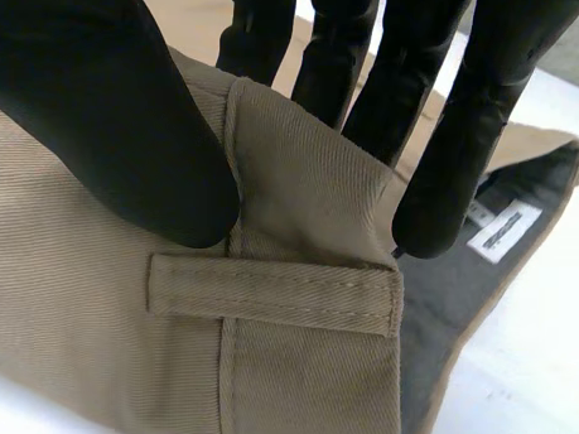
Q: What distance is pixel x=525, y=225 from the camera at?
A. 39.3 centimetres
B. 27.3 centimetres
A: B.
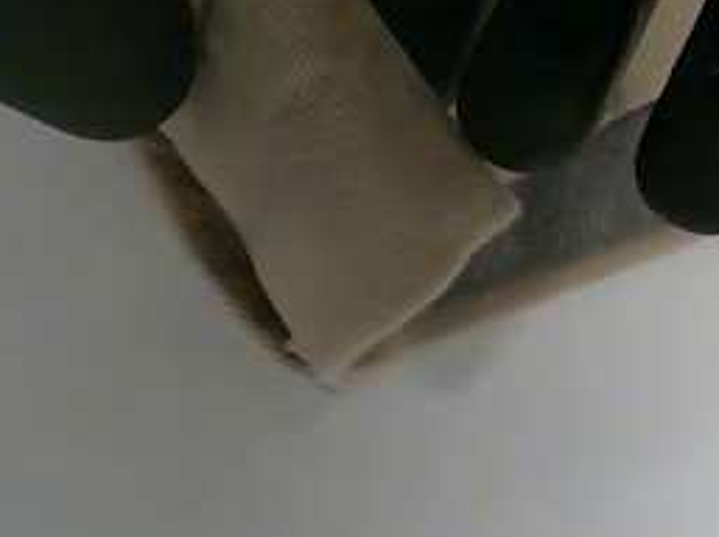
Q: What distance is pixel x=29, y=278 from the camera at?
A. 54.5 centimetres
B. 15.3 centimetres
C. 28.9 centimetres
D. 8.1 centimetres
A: B.
